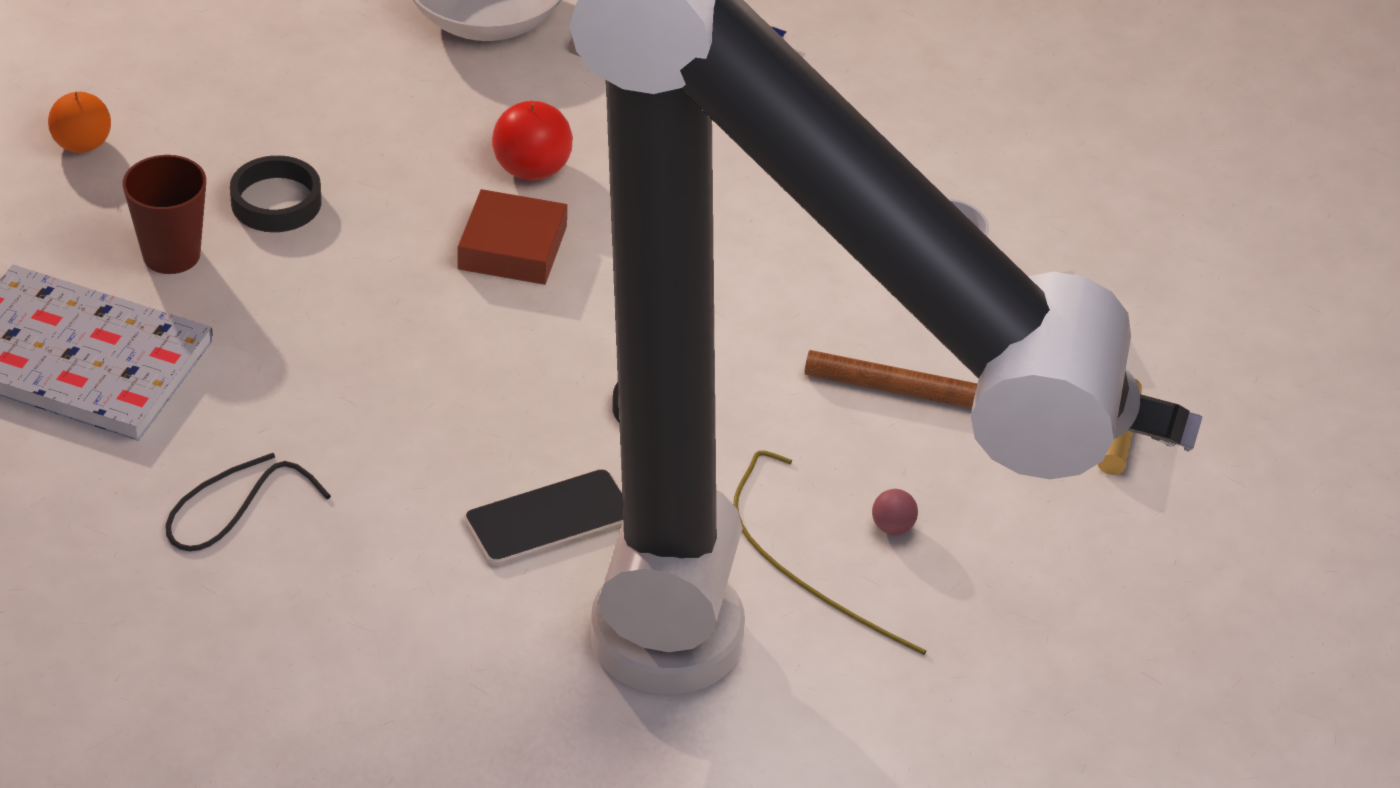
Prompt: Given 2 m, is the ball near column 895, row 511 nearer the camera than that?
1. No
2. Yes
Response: 1

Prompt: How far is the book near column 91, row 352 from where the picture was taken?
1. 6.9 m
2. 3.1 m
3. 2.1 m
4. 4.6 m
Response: 2

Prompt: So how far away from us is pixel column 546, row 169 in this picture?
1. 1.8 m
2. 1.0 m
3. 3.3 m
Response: 3

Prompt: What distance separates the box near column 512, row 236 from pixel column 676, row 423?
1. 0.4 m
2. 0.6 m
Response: 2

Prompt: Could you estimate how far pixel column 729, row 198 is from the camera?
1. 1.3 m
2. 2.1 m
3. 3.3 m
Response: 3

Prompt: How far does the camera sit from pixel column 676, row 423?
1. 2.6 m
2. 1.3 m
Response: 1

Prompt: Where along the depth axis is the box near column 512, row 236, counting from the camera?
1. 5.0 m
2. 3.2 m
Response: 2

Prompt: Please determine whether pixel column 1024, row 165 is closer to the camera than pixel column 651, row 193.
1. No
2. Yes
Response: 1

